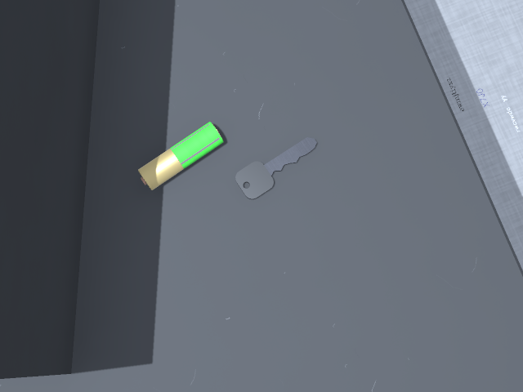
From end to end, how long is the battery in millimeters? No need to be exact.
50 millimeters

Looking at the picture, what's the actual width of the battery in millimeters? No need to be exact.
13 millimeters

